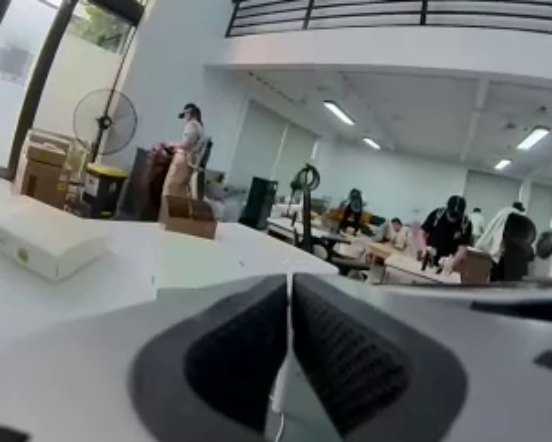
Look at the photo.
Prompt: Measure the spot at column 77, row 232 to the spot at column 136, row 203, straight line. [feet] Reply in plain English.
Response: Going straight from the spot at column 77, row 232 to the spot at column 136, row 203 covers 9.5 ft.

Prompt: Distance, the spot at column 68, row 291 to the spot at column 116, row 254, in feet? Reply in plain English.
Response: The spot at column 68, row 291 and the spot at column 116, row 254 sit about 0.7 ft from each other.

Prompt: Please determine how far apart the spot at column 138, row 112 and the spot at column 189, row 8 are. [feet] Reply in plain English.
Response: The distance of the spot at column 138, row 112 from the spot at column 189, row 8 is about 5.7 ft.

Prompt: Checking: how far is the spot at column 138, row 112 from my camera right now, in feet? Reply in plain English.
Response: In this image, the depth of the spot at column 138, row 112 is roughly 10.7 ft.

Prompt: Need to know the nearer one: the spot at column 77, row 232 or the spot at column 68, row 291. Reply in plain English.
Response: The spot at column 77, row 232 and the spot at column 68, row 291 differ in depth, and the closer of them is the spot at column 68, row 291.

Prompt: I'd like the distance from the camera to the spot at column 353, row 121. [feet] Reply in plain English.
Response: Measured from the camera, the spot at column 353, row 121 is 15.9 ft away.

